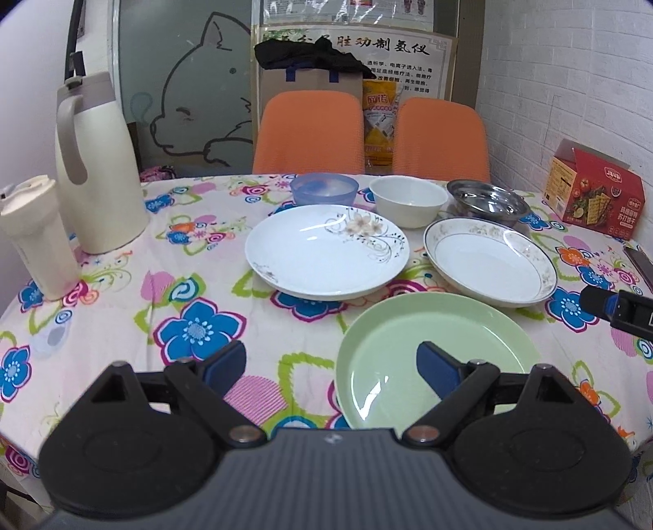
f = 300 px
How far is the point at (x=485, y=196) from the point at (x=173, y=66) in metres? 1.623
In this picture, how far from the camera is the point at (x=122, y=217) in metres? 0.359
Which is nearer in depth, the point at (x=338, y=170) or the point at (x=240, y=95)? point at (x=338, y=170)
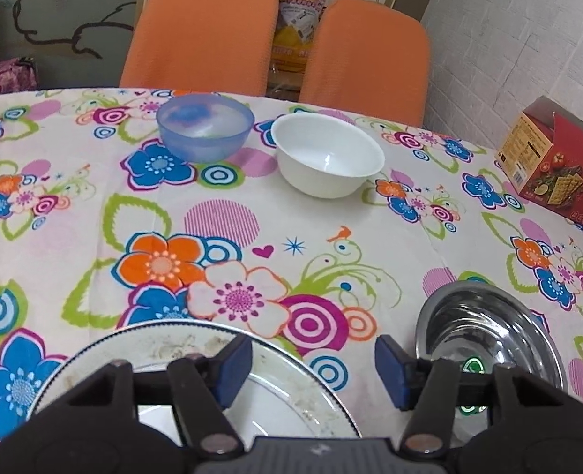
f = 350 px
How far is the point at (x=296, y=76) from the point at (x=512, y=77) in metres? 0.709
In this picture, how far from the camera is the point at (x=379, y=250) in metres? 0.319
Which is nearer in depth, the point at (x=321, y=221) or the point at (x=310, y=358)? point at (x=310, y=358)
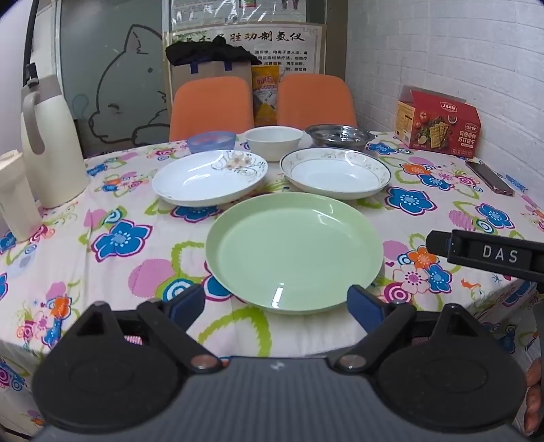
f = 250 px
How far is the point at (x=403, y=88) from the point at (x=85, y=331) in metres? 0.795
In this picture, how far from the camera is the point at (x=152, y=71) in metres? 1.218
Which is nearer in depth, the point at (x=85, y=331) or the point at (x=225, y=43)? point at (x=85, y=331)
